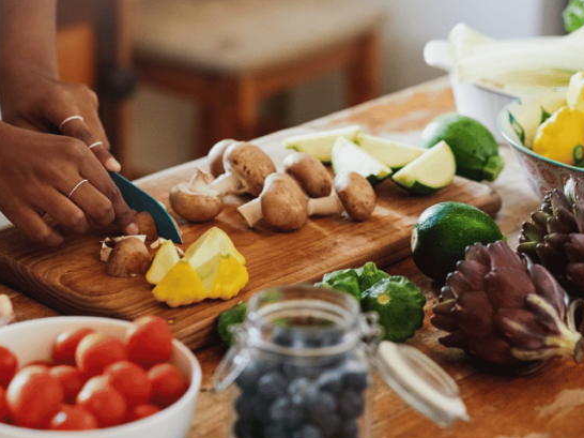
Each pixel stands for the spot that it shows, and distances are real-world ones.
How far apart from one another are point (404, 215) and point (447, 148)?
126mm

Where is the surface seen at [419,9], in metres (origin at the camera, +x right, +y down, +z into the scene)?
(0.42, -0.69, 3.51)

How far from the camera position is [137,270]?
1.15 m

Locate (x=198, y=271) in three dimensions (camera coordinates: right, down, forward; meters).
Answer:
(-0.10, 0.06, 1.12)

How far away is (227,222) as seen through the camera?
4.31 feet

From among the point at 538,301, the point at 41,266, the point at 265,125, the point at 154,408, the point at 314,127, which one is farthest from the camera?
the point at 265,125

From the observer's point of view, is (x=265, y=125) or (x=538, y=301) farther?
(x=265, y=125)

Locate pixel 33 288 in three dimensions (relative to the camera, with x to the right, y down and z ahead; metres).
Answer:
(-0.29, 0.08, 1.17)

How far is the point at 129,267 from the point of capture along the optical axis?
3.77 ft

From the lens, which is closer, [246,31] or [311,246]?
[311,246]

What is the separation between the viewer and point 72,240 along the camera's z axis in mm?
1236

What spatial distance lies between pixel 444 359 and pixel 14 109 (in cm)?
68

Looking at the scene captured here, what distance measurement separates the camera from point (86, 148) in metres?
1.18

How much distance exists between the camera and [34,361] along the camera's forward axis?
910 millimetres

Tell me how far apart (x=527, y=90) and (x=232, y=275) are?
0.66 metres

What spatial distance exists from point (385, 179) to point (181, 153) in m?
2.39

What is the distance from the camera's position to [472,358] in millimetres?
1051

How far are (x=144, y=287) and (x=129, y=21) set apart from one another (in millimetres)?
2149

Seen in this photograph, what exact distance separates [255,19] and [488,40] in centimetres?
151

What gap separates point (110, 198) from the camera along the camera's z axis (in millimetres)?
1177

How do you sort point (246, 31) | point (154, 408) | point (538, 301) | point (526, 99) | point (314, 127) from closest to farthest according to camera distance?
1. point (154, 408)
2. point (538, 301)
3. point (526, 99)
4. point (314, 127)
5. point (246, 31)

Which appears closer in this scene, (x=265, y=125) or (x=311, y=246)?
(x=311, y=246)

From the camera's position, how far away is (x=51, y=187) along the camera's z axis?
3.78 feet
